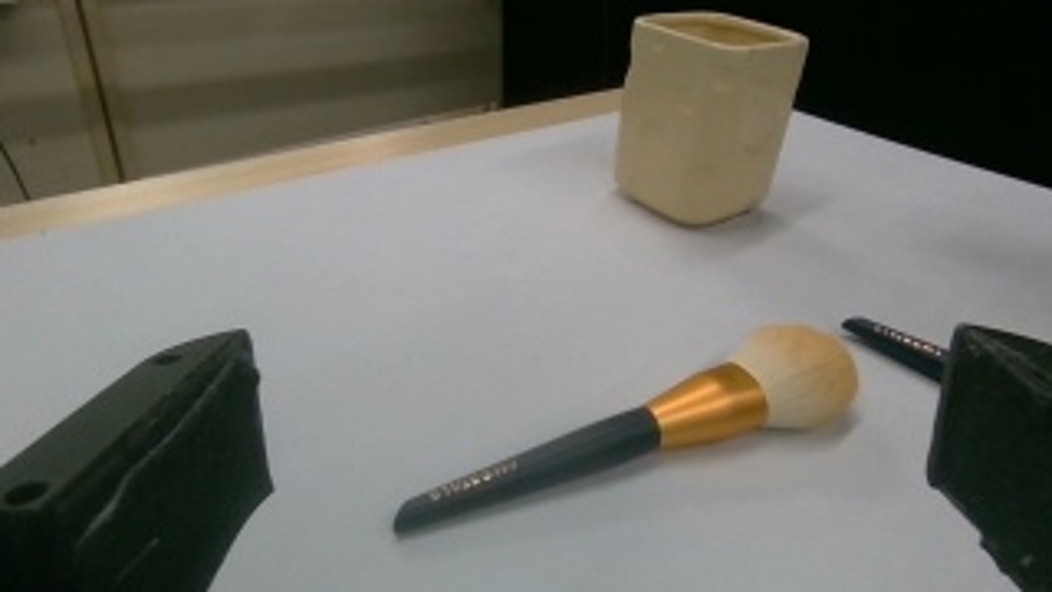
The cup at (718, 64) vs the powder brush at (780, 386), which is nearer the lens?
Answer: powder brush
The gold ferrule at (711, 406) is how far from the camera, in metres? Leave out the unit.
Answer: 0.265
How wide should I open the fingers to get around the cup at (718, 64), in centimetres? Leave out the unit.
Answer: 9.7
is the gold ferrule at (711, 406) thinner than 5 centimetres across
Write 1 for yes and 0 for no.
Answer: 1
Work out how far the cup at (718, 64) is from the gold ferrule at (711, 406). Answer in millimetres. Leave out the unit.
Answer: 203
